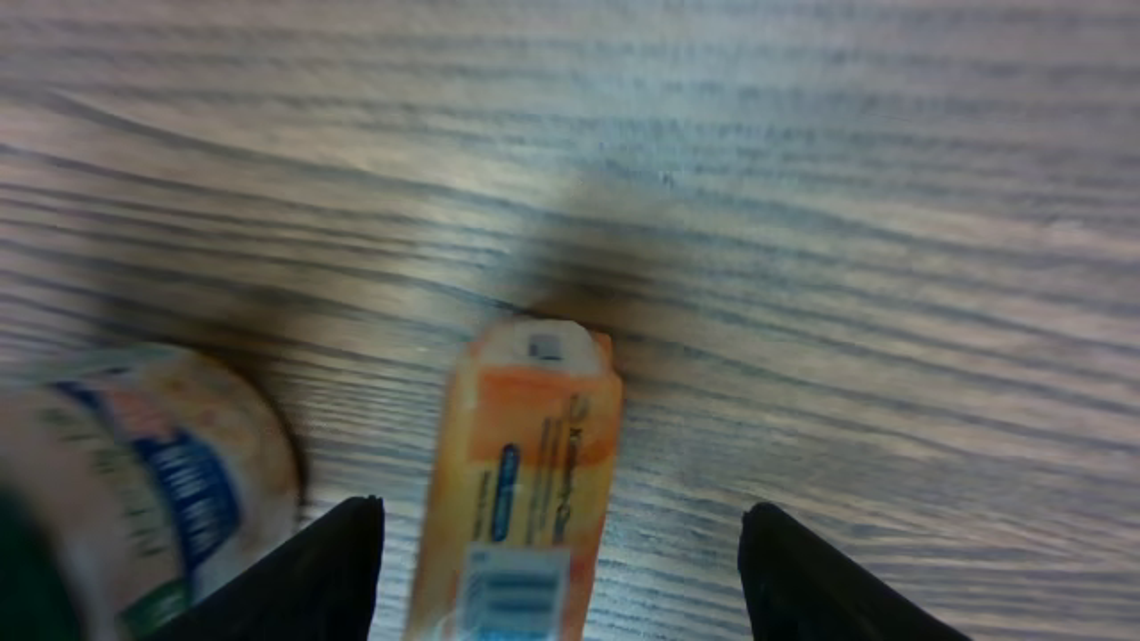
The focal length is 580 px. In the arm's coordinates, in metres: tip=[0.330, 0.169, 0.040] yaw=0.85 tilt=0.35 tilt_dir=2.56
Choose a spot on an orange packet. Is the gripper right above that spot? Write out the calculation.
Orange packet: pixel (531, 417)
Where the gripper would land: (564, 529)
Offset right in the picture ~ -0.004 m
Offset up in the picture ~ 0.022 m
Picture right, in the arm's axes = (cos(yaw), sin(yaw)) = (cos(0.85), sin(0.85)) = (0.660, 0.751)
Picture up, in the arm's axes = (-sin(yaw), cos(yaw)) = (-0.751, 0.660)
Move = offset right * picture right + offset up * picture up = -0.004 * (0.660, 0.751) + 0.022 * (-0.751, 0.660) = (-0.019, 0.012) m
New position = tip + move = (0.330, 0.169) + (-0.019, 0.012) = (0.311, 0.181) m
Distance to move = sqrt((-0.019)**2 + 0.012**2) = 0.022 m
Lined up (within 0.02 m)? 0.022 >= 0.02, so no
